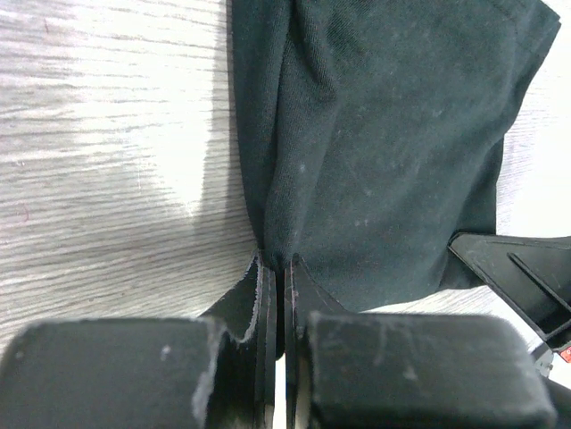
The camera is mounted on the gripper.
**Give me the depth of the spot at pixel (502,246). In cm, please. Number only.**
23.2

**The spot at pixel (142,206) is less than 6 centimeters from camera, true?**
no

**Depth check: which is nearer the camera, the spot at pixel (551,271) or the spot at pixel (16,184)?**
spot at pixel (16,184)

